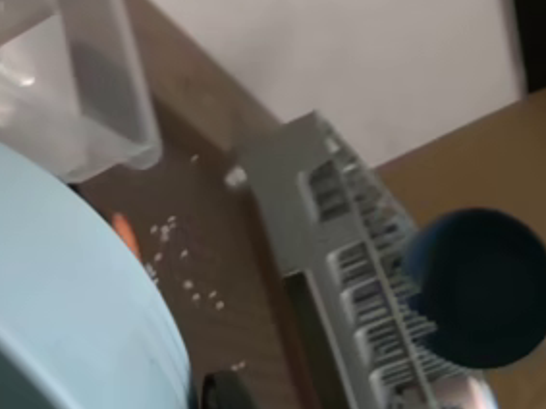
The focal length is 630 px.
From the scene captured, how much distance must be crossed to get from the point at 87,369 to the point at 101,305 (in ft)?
0.04

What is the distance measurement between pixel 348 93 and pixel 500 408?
1.899 ft

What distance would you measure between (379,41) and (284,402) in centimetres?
54.5

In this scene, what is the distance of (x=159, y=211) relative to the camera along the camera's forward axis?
46.4 cm

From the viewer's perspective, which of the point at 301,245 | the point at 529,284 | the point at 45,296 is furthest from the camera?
the point at 529,284

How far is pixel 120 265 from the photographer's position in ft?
0.30

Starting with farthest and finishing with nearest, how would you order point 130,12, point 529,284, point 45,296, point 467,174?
1. point 467,174
2. point 529,284
3. point 130,12
4. point 45,296

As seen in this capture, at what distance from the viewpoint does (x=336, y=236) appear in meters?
0.64

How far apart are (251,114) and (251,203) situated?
0.22 metres

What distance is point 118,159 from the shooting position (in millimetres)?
249

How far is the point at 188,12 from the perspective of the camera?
705mm

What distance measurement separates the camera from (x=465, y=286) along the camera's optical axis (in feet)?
2.84

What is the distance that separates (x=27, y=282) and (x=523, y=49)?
1.08 meters

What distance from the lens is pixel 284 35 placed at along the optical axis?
805 mm

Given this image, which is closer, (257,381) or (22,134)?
(22,134)

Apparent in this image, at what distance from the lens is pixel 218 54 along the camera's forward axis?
0.79 meters

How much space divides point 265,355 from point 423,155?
81.2 centimetres

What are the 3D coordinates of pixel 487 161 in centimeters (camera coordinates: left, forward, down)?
(-38.7, 120.1, -8.1)

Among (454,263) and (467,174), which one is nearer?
(454,263)

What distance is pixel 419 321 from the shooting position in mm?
869

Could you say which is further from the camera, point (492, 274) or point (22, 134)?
point (492, 274)

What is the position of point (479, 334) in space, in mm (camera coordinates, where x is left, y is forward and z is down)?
(-257, 838, 164)

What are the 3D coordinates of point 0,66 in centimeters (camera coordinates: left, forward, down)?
(14.1, 30.7, -7.1)
